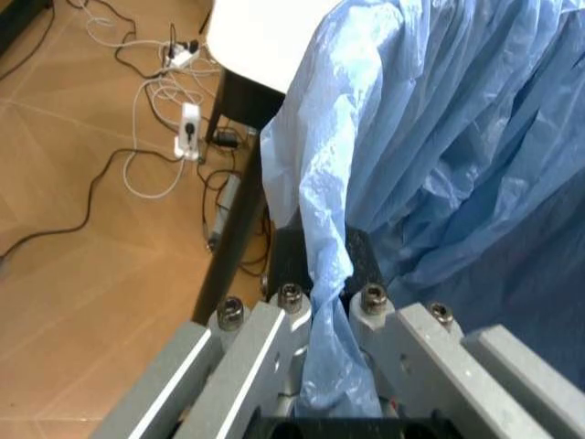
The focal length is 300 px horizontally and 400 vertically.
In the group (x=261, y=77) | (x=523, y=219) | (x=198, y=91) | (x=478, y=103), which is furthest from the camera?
(x=198, y=91)

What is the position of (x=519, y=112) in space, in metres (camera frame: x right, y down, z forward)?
(0.126, -0.046, 0.161)

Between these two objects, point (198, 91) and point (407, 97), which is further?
point (198, 91)

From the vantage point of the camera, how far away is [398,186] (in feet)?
0.58

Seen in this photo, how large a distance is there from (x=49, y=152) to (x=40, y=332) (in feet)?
1.66

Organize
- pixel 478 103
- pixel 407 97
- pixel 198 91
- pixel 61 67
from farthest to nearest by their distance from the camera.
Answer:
pixel 198 91
pixel 61 67
pixel 478 103
pixel 407 97

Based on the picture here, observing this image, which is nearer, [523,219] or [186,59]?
[523,219]

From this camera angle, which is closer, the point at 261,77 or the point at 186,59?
the point at 261,77

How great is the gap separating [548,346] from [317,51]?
7.87 inches

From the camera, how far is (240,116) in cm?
29.7

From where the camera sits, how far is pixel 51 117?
42.96 inches

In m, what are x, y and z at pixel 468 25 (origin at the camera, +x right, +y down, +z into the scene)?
(0.083, -0.069, 0.137)

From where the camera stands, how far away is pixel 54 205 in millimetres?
935

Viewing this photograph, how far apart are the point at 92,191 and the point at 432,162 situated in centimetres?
113.0

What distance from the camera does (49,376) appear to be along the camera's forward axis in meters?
0.73

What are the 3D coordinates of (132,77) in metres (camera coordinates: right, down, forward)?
(-0.726, -0.504, 1.363)

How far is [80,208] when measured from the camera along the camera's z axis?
37.96 inches

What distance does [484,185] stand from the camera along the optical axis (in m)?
0.18

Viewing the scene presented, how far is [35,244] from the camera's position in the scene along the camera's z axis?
2.813 ft

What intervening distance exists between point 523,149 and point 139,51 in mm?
1690

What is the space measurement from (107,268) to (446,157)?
984 mm

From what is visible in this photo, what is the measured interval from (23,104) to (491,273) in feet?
4.75

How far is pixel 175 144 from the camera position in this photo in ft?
4.08
